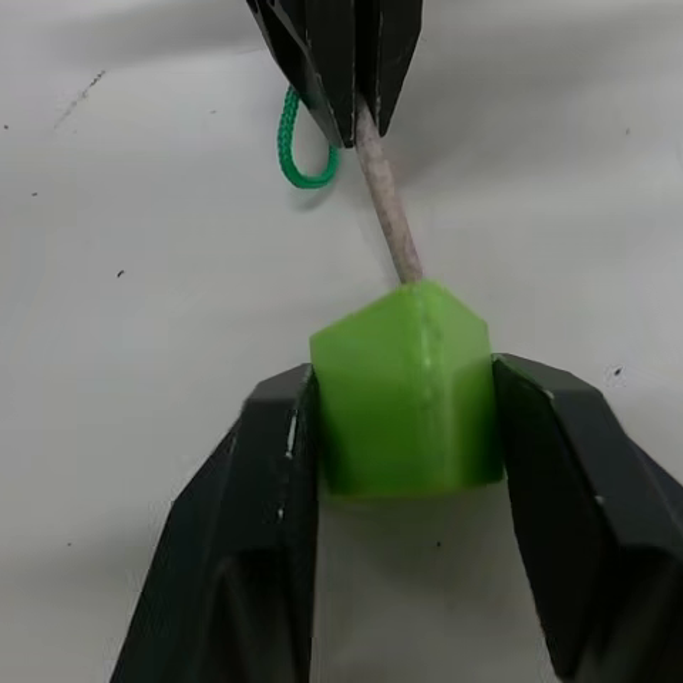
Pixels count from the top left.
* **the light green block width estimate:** 2.8 cm
